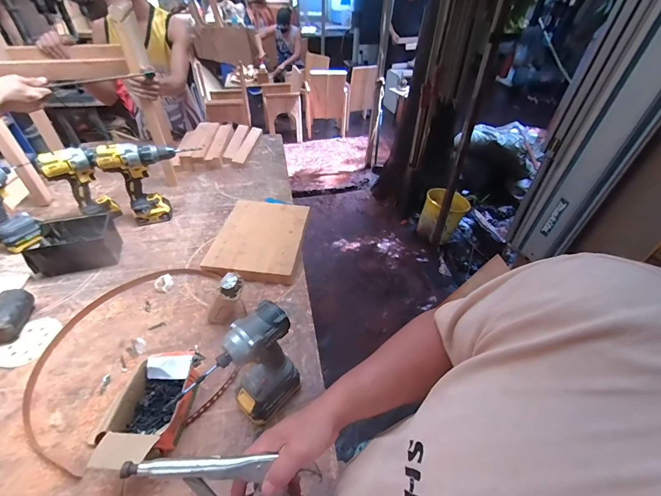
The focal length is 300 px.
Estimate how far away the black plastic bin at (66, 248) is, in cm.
88.0
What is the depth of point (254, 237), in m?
0.938
